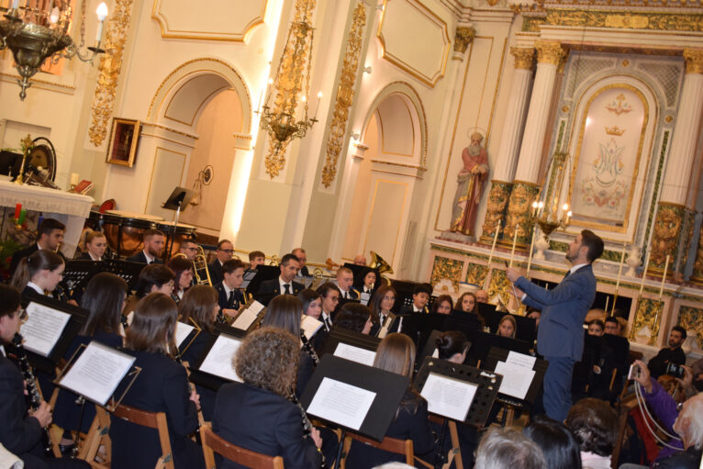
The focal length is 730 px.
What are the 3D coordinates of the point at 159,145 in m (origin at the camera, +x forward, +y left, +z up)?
(12.95, 3.39, 1.57)

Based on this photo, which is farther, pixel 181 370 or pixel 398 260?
pixel 398 260

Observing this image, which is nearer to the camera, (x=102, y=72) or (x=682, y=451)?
(x=682, y=451)

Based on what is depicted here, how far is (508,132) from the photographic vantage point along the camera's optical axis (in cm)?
1371

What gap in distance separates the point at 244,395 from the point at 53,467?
3.04 ft

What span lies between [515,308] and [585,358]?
430 cm

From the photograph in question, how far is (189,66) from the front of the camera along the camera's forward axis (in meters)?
12.5

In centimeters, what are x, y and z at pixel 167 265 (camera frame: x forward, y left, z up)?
(667, 167, -28)

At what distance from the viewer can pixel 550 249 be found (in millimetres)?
13422

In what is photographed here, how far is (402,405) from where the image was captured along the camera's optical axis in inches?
164

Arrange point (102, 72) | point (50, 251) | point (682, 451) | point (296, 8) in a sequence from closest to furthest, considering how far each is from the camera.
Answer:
point (682, 451) → point (50, 251) → point (296, 8) → point (102, 72)

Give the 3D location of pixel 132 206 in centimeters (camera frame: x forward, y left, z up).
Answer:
(1297, 387, 49)

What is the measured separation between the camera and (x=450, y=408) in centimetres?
453

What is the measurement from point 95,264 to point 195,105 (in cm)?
773

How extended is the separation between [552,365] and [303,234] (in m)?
6.18

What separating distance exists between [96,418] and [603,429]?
2633 millimetres

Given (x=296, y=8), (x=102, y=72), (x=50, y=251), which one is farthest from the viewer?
(x=102, y=72)

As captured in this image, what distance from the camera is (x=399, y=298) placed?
400 inches

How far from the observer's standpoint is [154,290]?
18.5 feet

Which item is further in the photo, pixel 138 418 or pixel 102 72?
pixel 102 72

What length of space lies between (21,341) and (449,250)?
10.8 metres

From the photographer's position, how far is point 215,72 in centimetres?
1225

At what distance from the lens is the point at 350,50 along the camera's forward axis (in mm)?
11445
